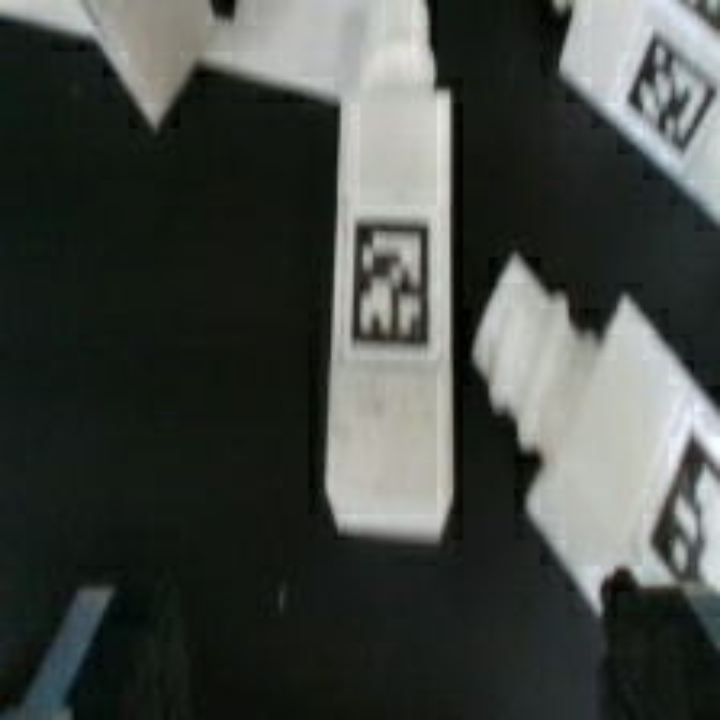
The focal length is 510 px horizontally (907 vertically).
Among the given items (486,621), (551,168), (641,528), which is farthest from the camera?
(551,168)

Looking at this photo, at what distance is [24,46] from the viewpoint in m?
0.187

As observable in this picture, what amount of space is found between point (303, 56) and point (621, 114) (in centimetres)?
10.9

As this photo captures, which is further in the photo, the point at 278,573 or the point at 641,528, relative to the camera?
the point at 278,573

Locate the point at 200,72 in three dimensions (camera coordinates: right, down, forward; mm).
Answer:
(-59, -57, 181)

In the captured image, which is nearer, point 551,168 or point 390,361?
point 390,361

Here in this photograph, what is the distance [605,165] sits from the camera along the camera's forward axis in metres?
0.169

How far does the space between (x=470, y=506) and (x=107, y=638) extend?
103mm

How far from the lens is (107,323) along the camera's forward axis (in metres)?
0.164

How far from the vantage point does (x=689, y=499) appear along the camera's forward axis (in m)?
0.117

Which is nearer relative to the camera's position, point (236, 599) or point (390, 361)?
point (390, 361)

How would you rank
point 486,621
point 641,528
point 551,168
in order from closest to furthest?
1. point 641,528
2. point 486,621
3. point 551,168

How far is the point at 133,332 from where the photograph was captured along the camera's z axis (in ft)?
0.535

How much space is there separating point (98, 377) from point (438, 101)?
0.376 feet

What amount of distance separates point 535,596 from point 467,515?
0.86 inches

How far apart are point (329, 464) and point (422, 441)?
22 mm

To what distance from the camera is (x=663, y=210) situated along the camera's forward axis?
0.542ft

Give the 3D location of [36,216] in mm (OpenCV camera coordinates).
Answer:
(-111, -26, 173)

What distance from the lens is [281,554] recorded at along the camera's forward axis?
14.8cm

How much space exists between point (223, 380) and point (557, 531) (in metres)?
0.102

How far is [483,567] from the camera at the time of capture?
0.145 meters

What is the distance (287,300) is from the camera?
0.536ft

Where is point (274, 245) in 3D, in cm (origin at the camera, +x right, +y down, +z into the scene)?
(-3.0, -2.0, 16.8)
